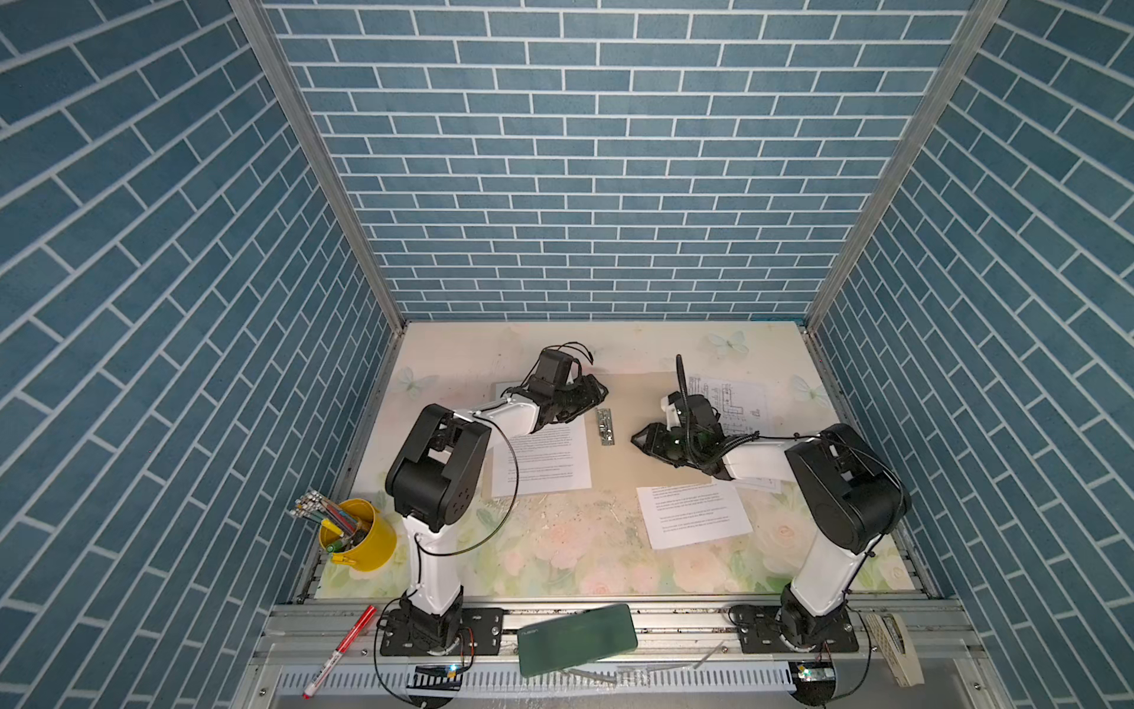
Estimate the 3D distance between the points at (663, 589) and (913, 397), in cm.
63.5
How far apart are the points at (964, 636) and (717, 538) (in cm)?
43.3
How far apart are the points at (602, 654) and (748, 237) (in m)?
0.938
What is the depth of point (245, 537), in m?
0.709
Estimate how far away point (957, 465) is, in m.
0.783
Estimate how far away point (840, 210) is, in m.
1.019
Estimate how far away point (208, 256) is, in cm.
64.1
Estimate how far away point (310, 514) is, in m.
0.723
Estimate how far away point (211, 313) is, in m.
0.647
